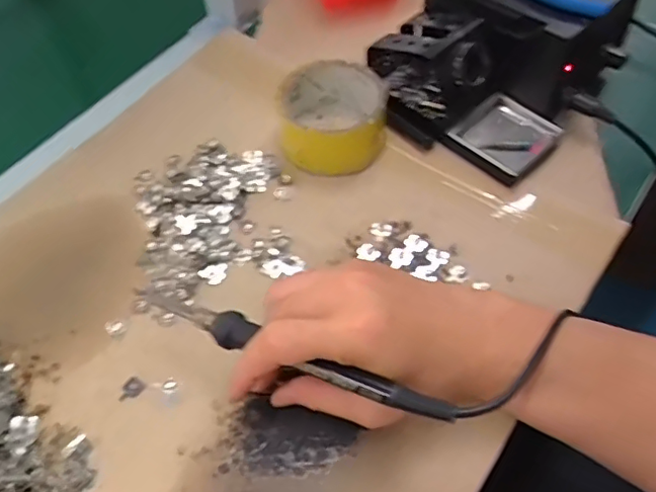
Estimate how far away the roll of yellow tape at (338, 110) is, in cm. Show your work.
Edge pixels: (332, 60), (332, 176)
True size ≈ 9.5 cm
Size in pixels = 176 − 60 = 116 px
Focal length ≈ 570 px
Distance = focal length × true size ÷ size in pixels = 570 × 9.5 ÷ 116 = 46.7 cm
